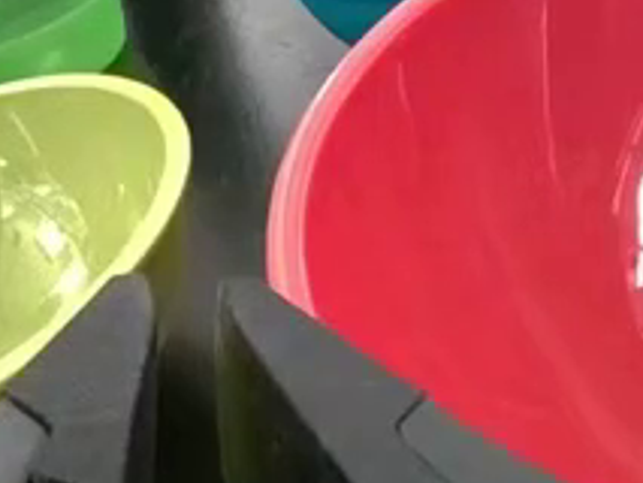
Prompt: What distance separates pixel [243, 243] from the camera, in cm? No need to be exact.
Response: 37

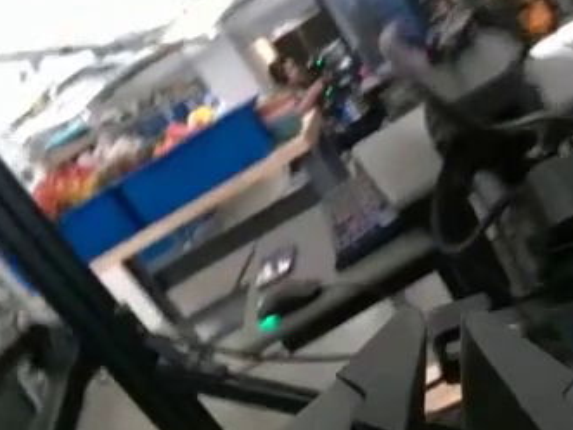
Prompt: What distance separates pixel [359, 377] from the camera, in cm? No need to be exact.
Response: 7

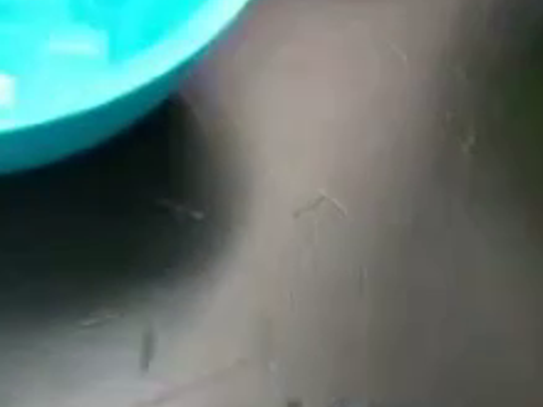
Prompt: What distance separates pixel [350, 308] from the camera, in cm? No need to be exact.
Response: 23

